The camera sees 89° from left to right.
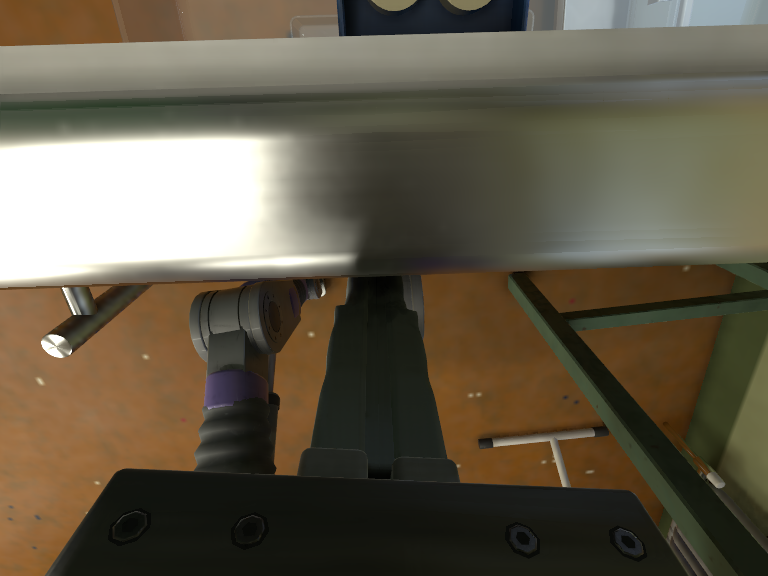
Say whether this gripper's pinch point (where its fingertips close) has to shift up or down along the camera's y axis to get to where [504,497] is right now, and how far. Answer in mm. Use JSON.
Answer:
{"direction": "down", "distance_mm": 34}

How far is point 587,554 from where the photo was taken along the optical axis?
0.053m

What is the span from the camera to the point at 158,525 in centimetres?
5.1

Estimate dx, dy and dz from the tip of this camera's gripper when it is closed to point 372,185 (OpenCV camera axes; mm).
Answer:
(1, -23, -71)

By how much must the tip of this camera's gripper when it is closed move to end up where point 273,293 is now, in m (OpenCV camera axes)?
(-0.148, 0.010, 0.368)

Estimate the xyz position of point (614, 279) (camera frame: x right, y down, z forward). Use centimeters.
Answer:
(56.5, -2.1, 95.7)

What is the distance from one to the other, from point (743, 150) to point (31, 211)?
0.579 ft

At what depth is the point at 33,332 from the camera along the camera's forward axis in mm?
979

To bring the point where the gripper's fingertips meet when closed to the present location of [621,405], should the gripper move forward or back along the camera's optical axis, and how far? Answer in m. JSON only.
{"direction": "forward", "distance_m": 0.368}

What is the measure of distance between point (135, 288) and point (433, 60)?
18.4 cm

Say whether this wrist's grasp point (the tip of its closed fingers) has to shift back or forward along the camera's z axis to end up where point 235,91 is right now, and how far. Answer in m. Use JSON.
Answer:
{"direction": "back", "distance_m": 0.074}

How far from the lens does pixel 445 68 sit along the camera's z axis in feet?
0.317

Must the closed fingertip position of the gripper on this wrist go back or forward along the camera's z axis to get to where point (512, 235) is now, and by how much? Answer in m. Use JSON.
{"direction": "back", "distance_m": 0.065}

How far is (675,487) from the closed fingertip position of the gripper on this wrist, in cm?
46.6

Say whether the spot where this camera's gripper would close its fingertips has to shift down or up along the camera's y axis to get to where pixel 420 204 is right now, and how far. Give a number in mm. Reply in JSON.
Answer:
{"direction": "up", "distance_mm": 19}

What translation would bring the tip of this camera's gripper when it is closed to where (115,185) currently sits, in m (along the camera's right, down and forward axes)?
(-0.061, -0.023, -0.073)

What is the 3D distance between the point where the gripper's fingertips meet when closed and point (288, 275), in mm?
63

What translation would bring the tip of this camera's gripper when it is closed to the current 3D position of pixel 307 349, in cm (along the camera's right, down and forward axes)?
(-19.6, 16.3, 85.5)

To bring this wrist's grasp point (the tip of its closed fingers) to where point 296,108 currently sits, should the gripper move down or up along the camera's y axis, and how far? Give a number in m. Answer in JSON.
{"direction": "up", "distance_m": 0.040}

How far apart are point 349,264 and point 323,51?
2.07 inches
